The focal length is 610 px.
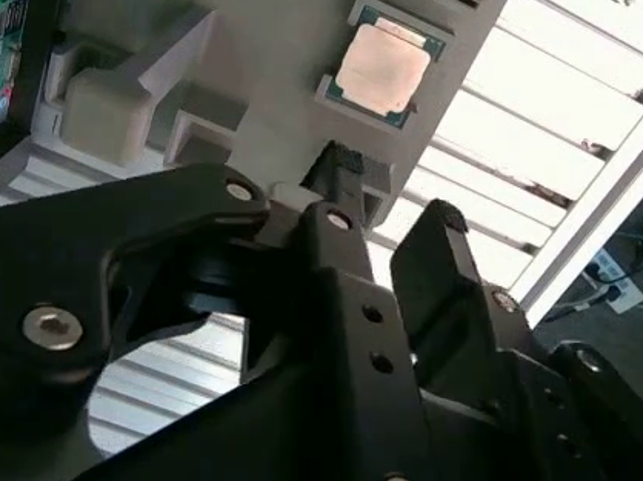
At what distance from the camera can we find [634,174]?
1.224ft

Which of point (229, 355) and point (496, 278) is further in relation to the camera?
point (229, 355)

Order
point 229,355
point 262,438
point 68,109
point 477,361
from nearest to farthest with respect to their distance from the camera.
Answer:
point 262,438 < point 477,361 < point 68,109 < point 229,355

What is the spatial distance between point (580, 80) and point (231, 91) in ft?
0.670

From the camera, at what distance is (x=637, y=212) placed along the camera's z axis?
4.222ft

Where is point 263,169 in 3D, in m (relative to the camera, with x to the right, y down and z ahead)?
(-0.036, -0.045, 0.386)

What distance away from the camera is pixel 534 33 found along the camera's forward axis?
334mm

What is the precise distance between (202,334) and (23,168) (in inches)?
6.90

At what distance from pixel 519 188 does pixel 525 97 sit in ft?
0.201

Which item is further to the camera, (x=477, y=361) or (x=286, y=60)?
(x=286, y=60)

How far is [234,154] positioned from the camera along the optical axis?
381 millimetres

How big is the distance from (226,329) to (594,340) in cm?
127.2

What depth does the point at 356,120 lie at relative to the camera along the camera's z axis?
0.363m

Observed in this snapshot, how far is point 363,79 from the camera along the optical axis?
0.335m

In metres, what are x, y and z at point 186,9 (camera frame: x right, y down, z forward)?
(-0.074, -0.127, 0.336)

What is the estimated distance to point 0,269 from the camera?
7.4cm

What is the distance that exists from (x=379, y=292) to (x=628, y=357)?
162.9 cm

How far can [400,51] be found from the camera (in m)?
0.324

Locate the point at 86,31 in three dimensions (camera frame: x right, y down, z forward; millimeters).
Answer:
(-132, -118, 346)

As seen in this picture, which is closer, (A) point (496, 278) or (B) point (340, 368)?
(B) point (340, 368)

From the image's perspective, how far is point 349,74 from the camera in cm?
33.4

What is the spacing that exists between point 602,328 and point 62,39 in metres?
1.426

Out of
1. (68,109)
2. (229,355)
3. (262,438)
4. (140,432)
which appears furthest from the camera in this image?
(140,432)
